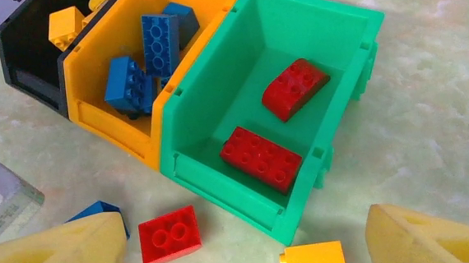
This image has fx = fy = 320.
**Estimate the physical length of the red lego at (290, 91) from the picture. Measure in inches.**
about 2.3 in

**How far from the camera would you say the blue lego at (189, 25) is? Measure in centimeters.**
about 36.4 cm

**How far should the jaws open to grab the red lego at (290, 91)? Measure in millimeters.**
about 35 mm

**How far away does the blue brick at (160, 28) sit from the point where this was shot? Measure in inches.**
about 12.7 in

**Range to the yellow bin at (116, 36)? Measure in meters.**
about 0.322 m

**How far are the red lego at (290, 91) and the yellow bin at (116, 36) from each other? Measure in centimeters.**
about 18.1 cm

